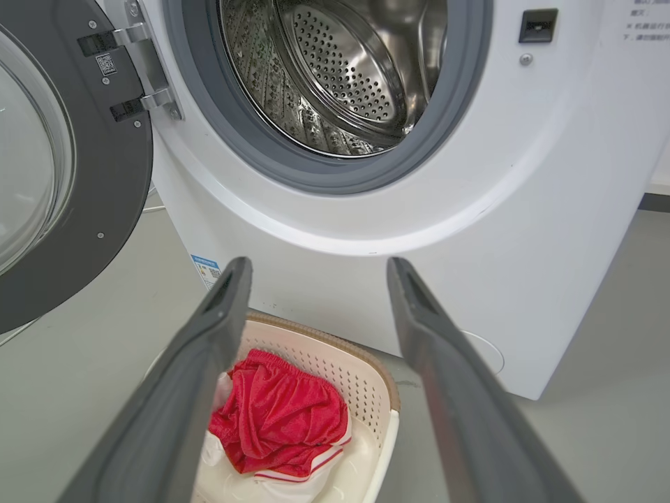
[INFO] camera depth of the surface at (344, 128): 76.0cm
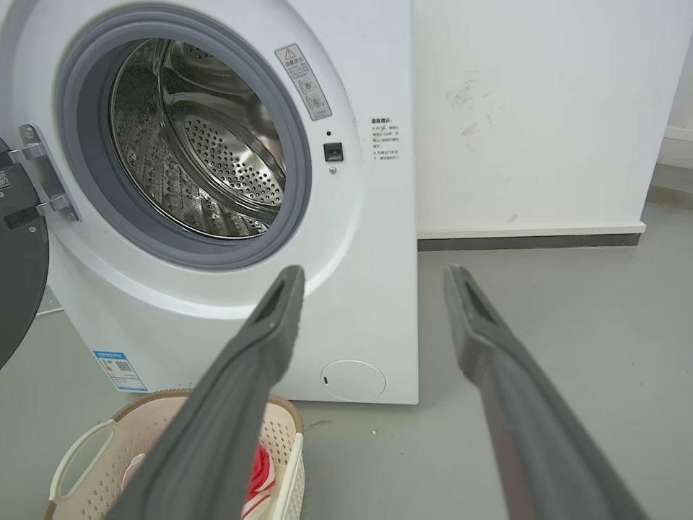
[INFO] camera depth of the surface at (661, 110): 82.5cm
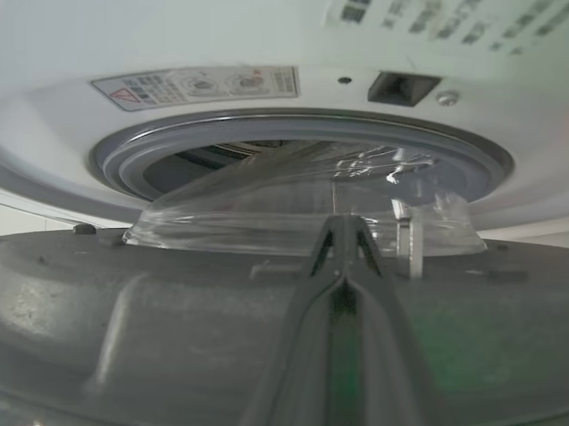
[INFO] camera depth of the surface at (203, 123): 17.4cm
